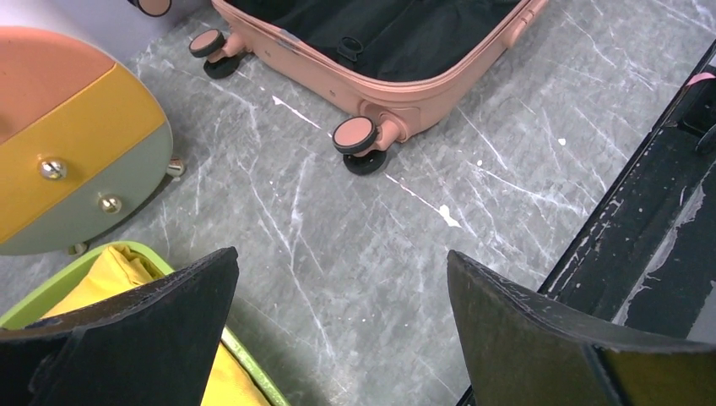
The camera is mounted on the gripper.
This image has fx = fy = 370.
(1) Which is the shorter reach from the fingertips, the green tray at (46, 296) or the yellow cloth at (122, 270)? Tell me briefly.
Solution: The yellow cloth is closer.
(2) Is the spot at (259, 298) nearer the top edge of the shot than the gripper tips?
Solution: No.
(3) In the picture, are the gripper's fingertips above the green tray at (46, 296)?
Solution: Yes.
